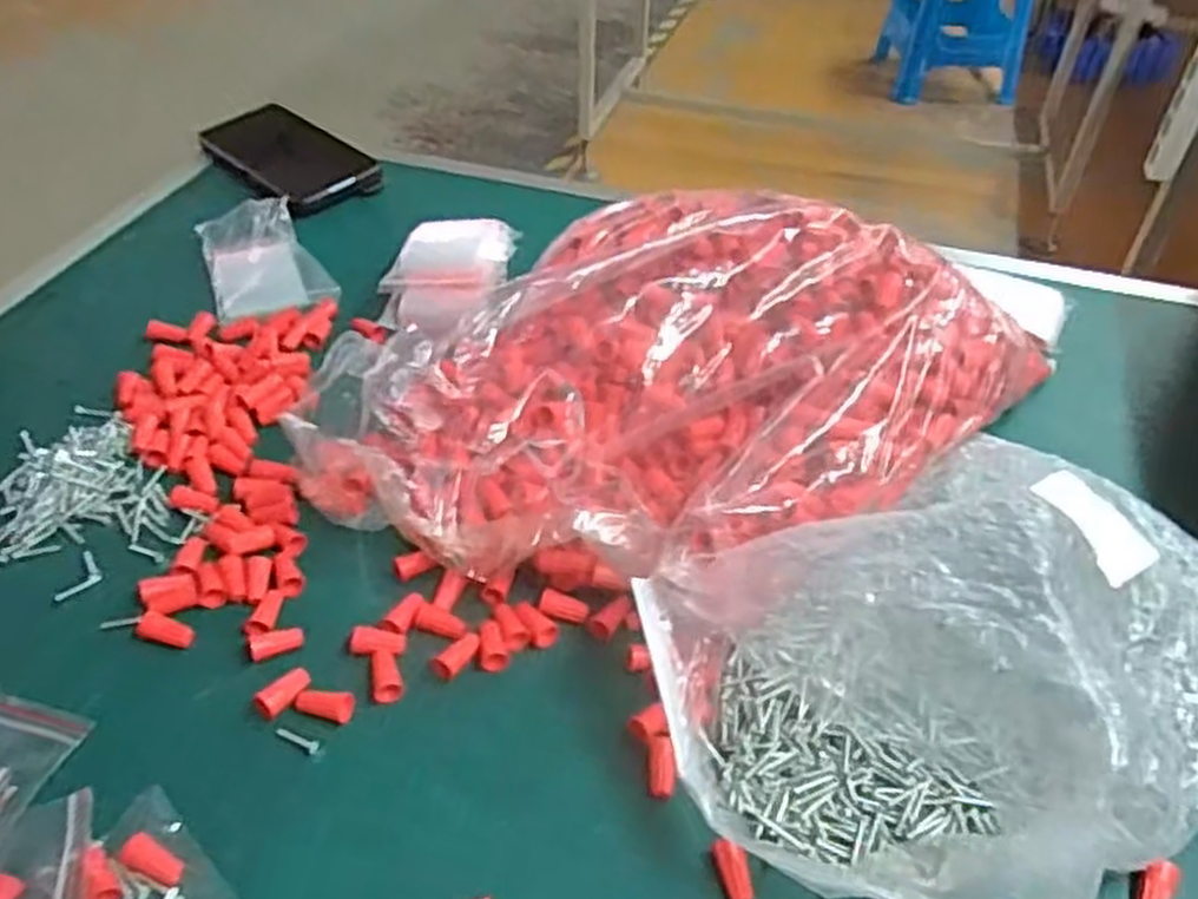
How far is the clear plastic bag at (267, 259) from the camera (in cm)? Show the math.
Edges: (216, 315), (337, 283)
Actual size ≈ 8.5 cm
Size in pixels = √((337 - 216)² + (315 - 283)²) = 125 px
Focal length ≈ 910 px
Distance = focal length × actual size / size in pixels = 910 × 8.5 / 125 = 61.9 cm
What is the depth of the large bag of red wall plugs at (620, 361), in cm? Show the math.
Edges: (298, 489), (981, 295)
Actual size ≈ 35.6 cm
Size in pixels = √((981 - 298)² + (489 - 295)²) = 710 px
Distance = focal length × actual size / size in pixels = 910 × 35.6 / 710 = 45.6 cm
